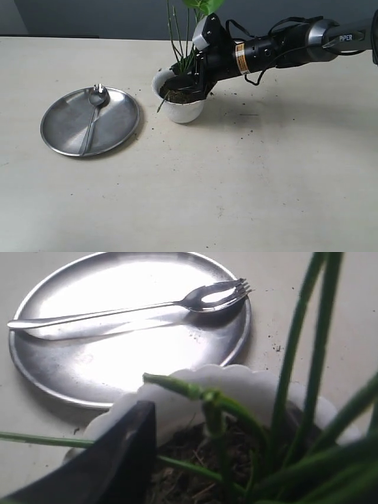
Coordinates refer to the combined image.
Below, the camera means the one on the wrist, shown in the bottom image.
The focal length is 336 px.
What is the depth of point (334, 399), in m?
0.268
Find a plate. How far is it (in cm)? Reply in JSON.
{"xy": [60, 371], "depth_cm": 27.3}
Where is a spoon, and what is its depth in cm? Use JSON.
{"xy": [137, 309], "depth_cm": 32.7}
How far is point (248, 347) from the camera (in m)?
0.308
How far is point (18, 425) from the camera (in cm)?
23.3
